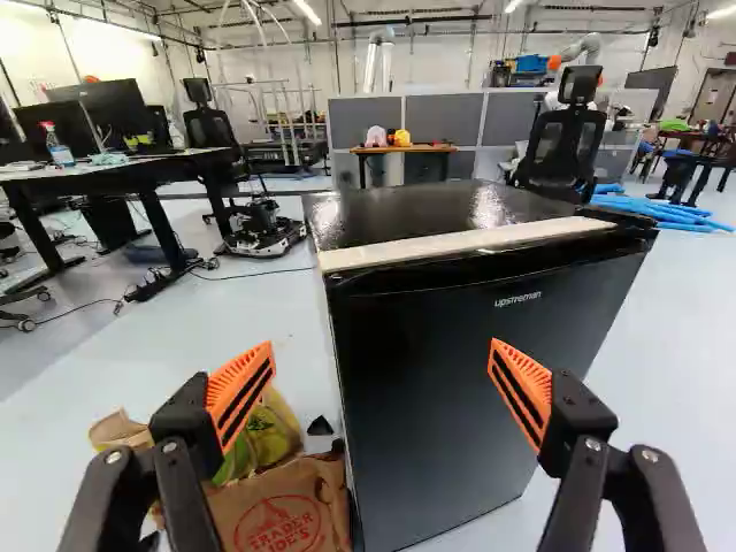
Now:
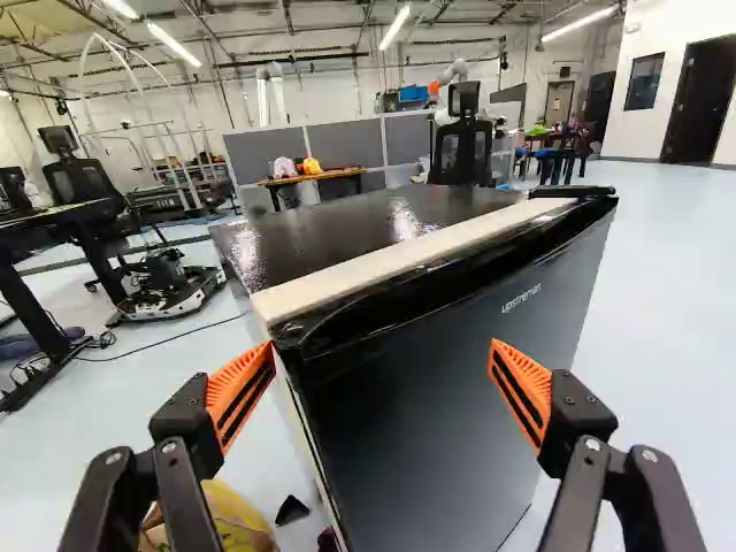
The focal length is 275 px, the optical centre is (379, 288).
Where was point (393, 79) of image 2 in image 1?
[513, 47]
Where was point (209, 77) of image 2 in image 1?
[326, 36]
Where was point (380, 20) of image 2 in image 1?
out of view
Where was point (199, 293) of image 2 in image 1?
[284, 241]
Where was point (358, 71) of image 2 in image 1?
[475, 36]
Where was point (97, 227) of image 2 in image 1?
[217, 170]
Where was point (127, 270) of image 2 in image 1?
[234, 211]
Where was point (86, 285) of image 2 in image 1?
[204, 217]
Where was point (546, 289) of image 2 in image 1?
[554, 297]
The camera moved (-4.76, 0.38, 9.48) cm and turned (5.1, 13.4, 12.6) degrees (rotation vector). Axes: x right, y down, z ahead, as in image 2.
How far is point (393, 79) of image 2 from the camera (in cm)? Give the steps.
Same point in image 1: (513, 47)
Lens distortion: small
Without the rotation = (513, 47) rotated by (-5.1, -13.4, -12.6) degrees = (390, 86)
Disparity in y = 86 - 79 = 7 px, too small to triangulate
Depth ~ 638.9 cm
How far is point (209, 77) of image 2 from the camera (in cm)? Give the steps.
Same point in image 1: (326, 36)
Lens distortion: small
Without the rotation = (326, 36) rotated by (-5.1, -13.4, -12.6) degrees = (208, 81)
Disparity in y = 81 - 77 = 4 px, too small to triangulate
Depth ~ 529.5 cm
